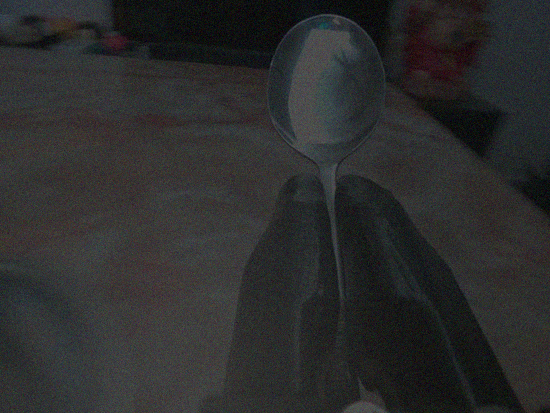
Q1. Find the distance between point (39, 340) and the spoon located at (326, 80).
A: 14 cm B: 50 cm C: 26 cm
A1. A

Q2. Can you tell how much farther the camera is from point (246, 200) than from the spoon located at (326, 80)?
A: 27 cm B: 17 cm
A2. B

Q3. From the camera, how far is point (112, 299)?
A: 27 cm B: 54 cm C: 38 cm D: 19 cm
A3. D

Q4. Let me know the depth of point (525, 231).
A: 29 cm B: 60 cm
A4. A

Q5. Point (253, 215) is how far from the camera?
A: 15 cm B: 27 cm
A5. B

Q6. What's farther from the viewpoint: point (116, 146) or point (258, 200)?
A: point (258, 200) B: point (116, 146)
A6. B

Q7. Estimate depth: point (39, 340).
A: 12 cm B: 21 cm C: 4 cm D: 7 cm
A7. A

